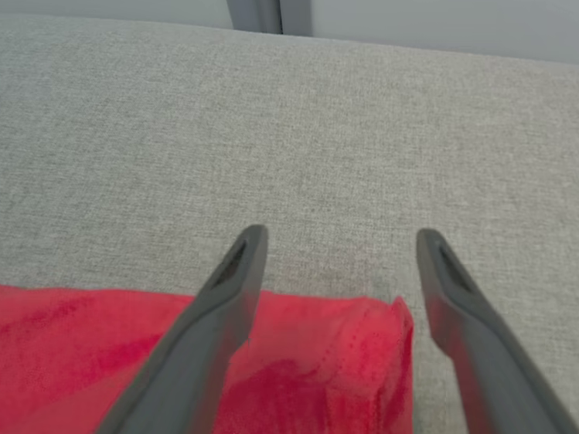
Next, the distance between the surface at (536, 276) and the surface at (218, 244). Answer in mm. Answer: 137 millimetres
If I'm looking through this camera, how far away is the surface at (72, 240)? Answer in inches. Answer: 6.9 inches
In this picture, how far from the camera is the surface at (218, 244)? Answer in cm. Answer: 16.7 centimetres
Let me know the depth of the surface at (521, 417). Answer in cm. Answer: 5.6 centimetres
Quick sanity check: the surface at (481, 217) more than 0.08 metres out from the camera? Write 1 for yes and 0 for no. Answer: 1
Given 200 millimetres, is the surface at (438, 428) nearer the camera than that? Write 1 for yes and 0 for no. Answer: 1
